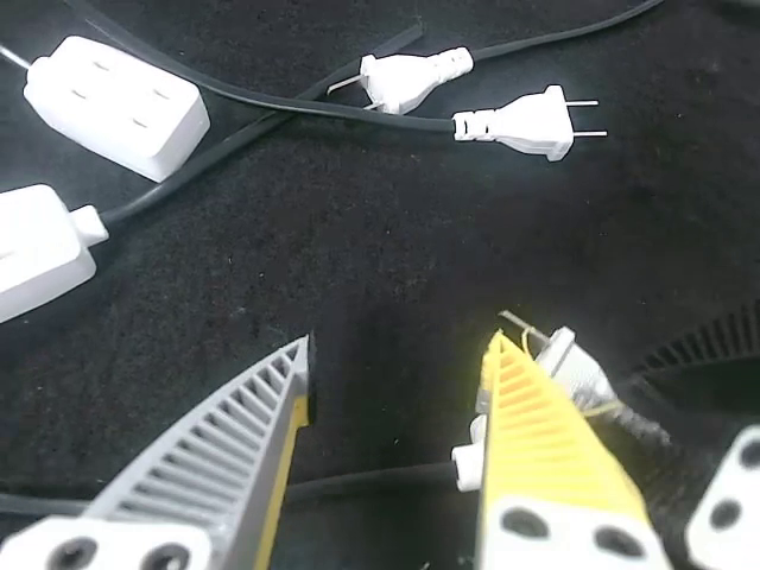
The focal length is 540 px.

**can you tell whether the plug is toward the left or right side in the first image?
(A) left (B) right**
A

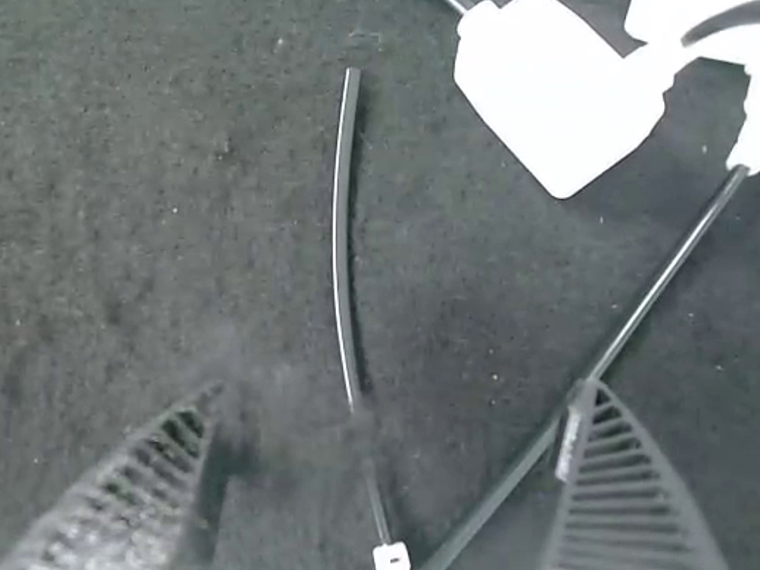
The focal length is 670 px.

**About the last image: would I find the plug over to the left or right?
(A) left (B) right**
B

